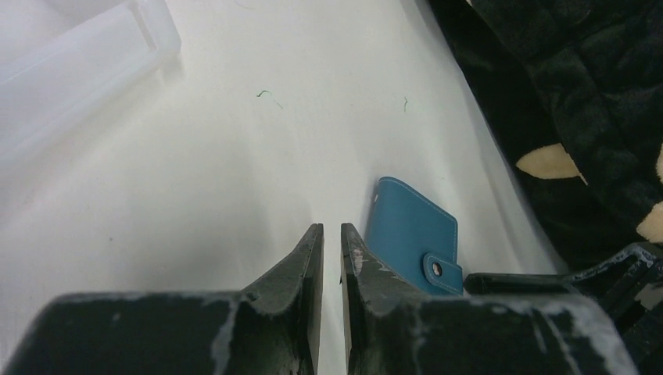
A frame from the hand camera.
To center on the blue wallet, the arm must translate right.
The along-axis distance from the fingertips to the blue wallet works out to 3.9 cm.
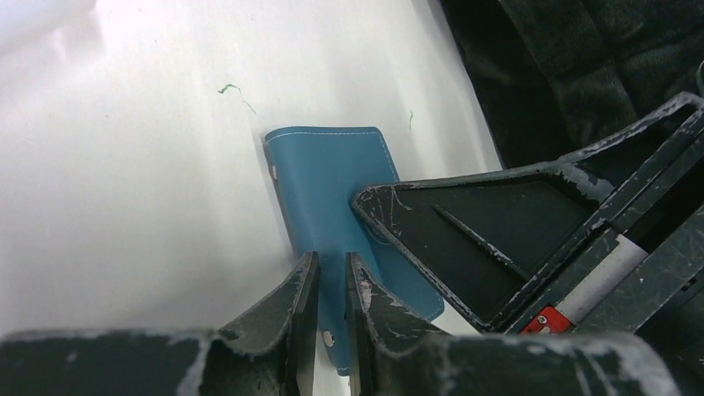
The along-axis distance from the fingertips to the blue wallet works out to 4.9 cm.
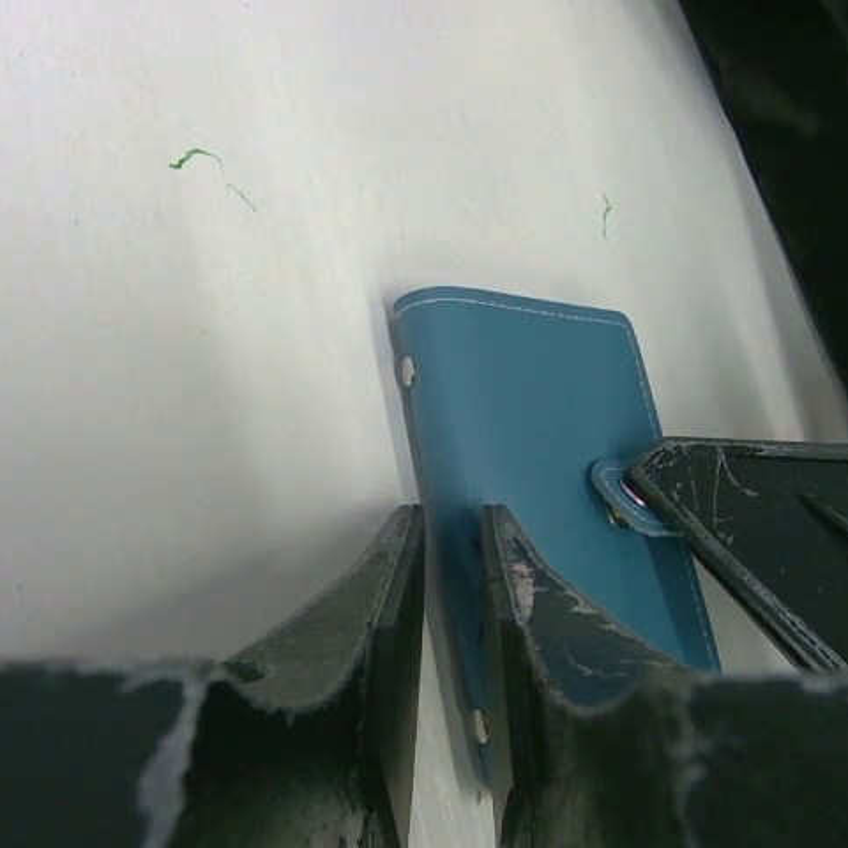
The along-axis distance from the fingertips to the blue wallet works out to 3.5 cm.
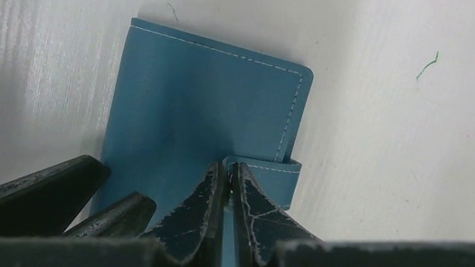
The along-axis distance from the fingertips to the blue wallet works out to 2.4 cm.
